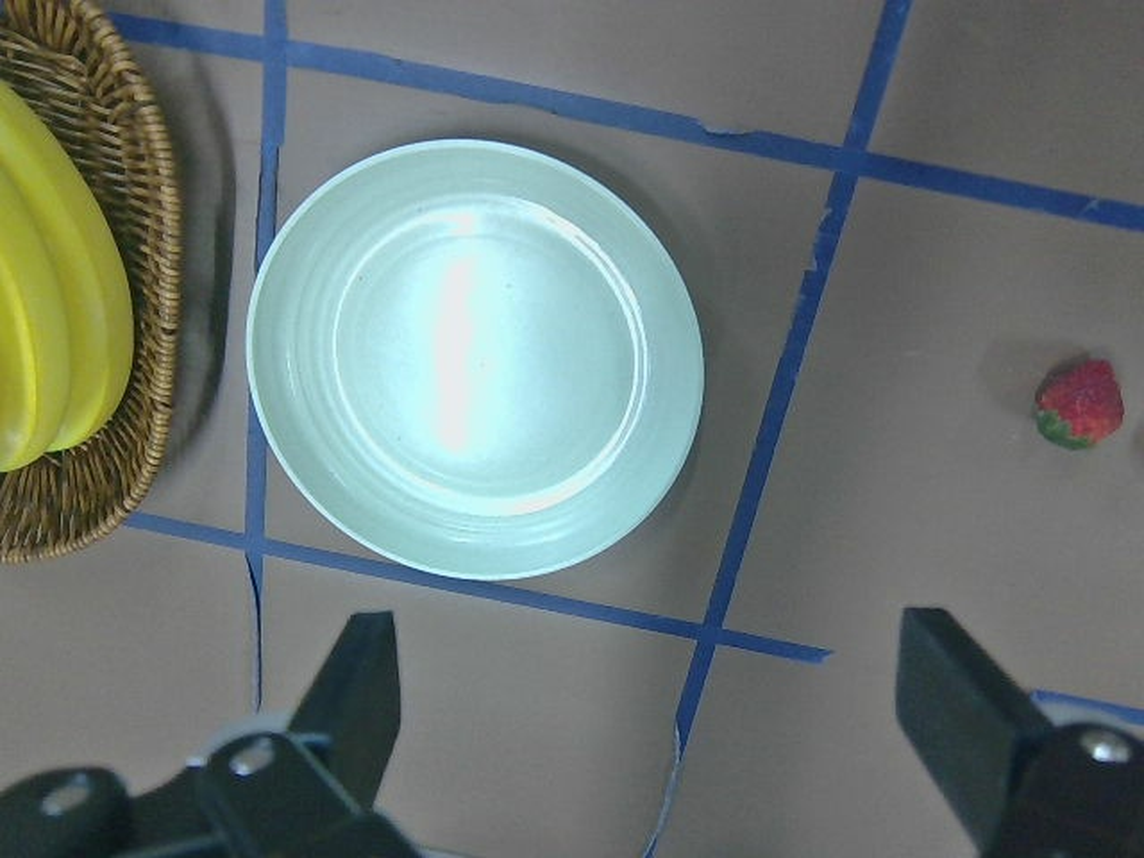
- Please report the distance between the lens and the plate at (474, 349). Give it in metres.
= 0.376
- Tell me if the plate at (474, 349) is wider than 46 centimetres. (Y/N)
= N.
